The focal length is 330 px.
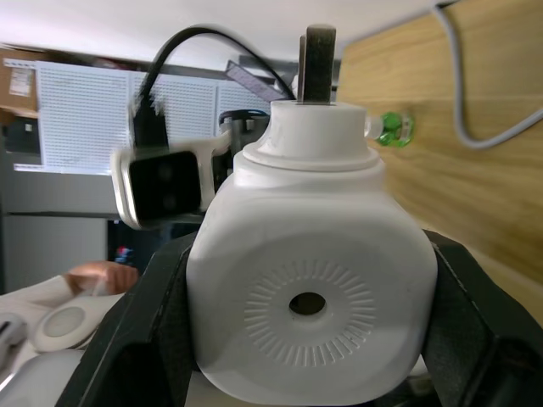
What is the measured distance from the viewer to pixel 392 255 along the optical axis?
2.74 inches

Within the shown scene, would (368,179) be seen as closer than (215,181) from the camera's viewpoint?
Yes

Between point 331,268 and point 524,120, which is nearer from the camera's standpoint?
point 331,268

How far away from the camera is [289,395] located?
8.2 centimetres

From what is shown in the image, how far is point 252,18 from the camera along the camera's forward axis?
563mm

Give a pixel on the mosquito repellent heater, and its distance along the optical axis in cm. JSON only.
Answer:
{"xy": [310, 316], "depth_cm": 7.9}

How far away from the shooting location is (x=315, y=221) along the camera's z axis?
0.07 meters

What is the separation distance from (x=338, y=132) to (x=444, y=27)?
0.39 meters

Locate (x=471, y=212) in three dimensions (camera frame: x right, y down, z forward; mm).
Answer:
(194, 8, 317)

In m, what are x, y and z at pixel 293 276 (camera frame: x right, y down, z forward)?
(0.005, 0.016, 0.072)

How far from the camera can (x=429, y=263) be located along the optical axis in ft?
0.24

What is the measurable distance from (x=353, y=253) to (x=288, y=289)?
0.02 meters

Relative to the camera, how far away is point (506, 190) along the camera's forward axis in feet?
0.92

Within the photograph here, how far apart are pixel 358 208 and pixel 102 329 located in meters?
0.06

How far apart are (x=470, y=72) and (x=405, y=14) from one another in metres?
0.15

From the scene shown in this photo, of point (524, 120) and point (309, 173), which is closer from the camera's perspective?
point (309, 173)

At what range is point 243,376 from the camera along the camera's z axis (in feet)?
0.26

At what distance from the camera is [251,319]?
2.97 inches
